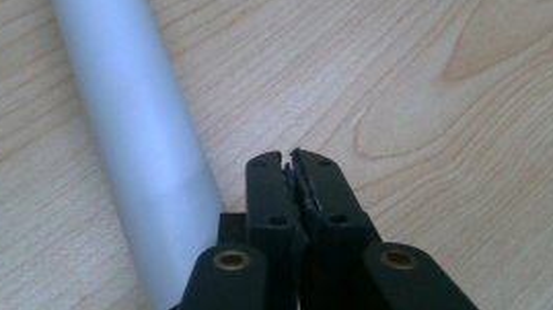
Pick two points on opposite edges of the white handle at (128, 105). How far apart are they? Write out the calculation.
Actual size ≈ 2.3 cm
Endpoints: (89, 118), (177, 90)
Size in pixels = √((177 - 89)² + (118 - 90)²) = 92 px
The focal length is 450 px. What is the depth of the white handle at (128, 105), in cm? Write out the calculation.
Distance from the camera = focal length · actual size / size in pixels = 450 · 2.3 / 92 = 11.2 cm
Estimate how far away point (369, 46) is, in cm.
14.6
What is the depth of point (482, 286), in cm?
12.8
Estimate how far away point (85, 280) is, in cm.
11.4
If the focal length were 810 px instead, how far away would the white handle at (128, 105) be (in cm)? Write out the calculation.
Distance from the camera = focal length · actual size / size in pixels = 810 · 2.3 / 92 = 20.2 cm
